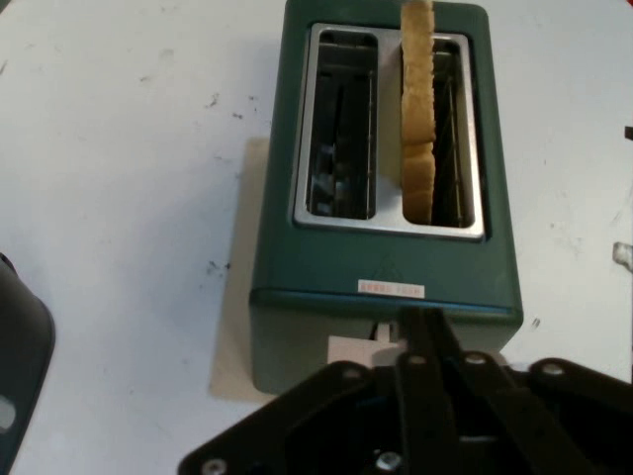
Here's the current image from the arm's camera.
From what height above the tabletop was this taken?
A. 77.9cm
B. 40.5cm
B. 40.5cm
